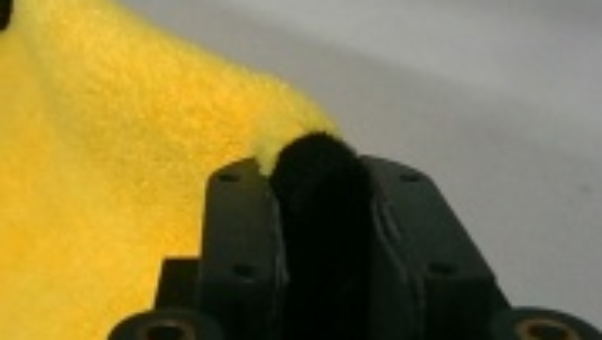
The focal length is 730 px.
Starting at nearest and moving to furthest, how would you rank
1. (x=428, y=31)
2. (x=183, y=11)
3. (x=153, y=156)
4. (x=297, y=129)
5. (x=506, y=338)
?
(x=506, y=338), (x=297, y=129), (x=153, y=156), (x=428, y=31), (x=183, y=11)

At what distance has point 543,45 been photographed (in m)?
0.145

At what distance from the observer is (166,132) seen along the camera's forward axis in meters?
0.134

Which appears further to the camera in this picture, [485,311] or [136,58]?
[136,58]

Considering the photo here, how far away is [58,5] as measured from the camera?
16.7 cm

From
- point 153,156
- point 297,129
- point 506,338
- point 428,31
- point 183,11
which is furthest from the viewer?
point 183,11

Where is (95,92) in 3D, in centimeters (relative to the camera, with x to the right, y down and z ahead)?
(-4.3, -1.6, 15.0)

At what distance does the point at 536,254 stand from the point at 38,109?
0.113 metres

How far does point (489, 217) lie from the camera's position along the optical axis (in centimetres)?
13.3

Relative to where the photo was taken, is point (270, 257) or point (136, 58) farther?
point (136, 58)

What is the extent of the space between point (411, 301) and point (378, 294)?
1.3 centimetres

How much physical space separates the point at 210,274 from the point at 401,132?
0.081 meters

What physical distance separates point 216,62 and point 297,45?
0.035 metres

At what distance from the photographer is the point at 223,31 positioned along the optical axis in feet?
0.594

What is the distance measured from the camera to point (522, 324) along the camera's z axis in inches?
2.81

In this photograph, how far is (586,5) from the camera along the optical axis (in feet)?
0.478

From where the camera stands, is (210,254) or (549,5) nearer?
(210,254)

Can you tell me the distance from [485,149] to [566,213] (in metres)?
0.019

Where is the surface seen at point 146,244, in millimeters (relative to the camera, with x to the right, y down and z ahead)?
(-29, 14, 133)

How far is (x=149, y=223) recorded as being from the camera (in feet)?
0.441

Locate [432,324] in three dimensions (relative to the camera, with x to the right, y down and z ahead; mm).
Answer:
(13, 16, 76)

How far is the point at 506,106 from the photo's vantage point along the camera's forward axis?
142mm

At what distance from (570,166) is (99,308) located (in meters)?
0.089
